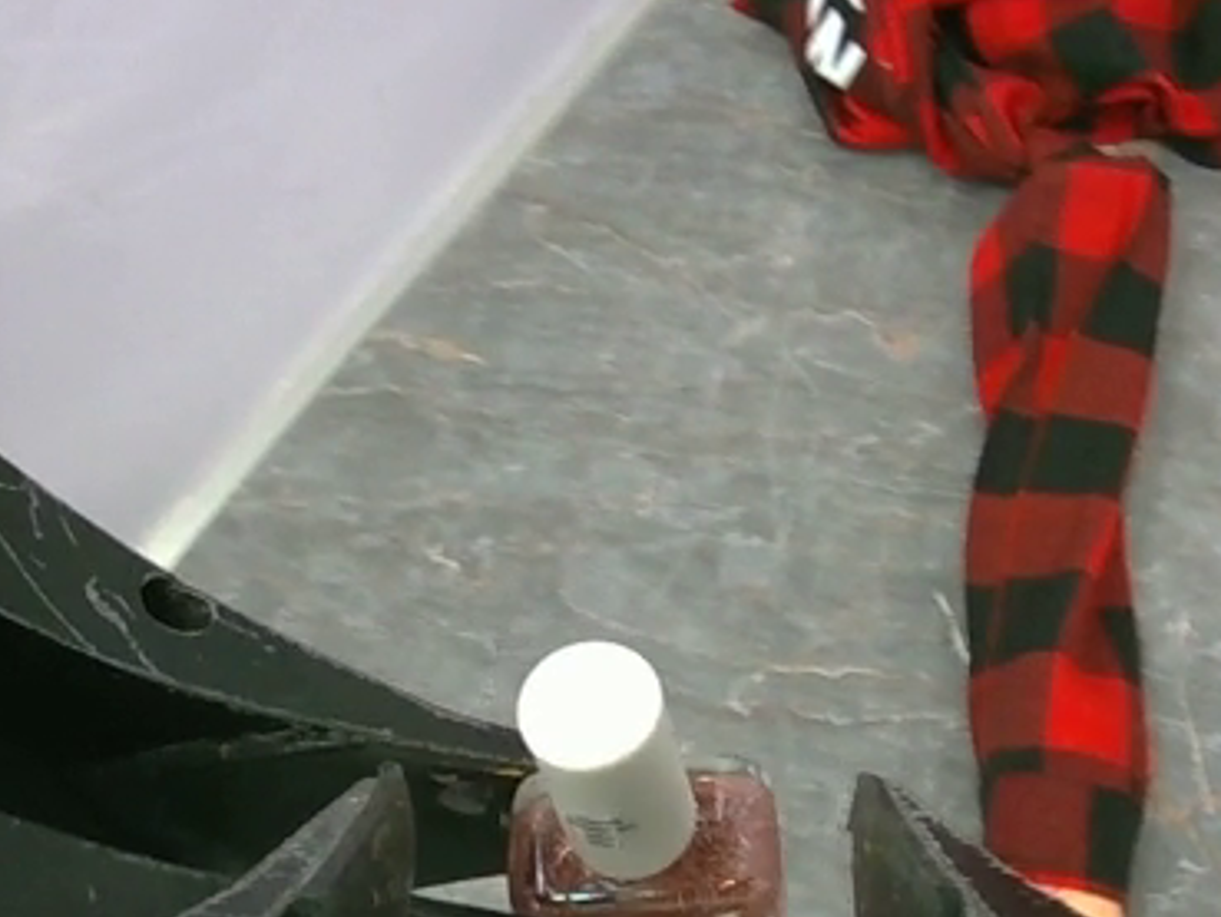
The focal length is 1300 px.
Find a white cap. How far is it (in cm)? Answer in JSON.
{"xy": [593, 716], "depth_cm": 13.6}
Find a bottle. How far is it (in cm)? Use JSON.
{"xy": [636, 849], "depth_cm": 15.2}
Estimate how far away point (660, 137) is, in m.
0.723
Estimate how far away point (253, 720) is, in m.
0.160
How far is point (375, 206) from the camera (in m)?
0.753
